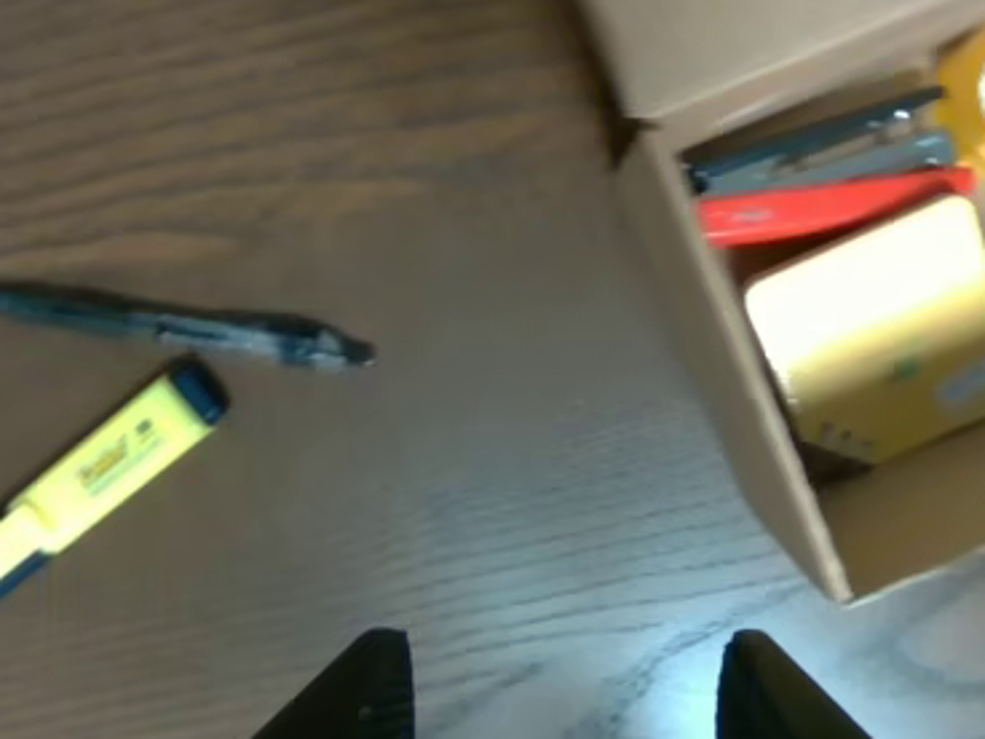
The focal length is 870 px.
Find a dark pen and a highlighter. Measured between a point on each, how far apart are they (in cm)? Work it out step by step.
Dark pen: pixel (287, 338), depth ≈ 30.9 cm
Highlighter: pixel (167, 419), depth ≈ 30.4 cm
Gap across the image ≈ 5.0 cm
Depth gap = 30.9 − 30.4 = 0.5 cm
Distance = √(gap across the image² + depth gap²) = √(5.0² + 0.5²) = 5.0 cm
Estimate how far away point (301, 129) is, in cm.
30.9
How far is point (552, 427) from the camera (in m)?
0.32
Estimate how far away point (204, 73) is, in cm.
30.7
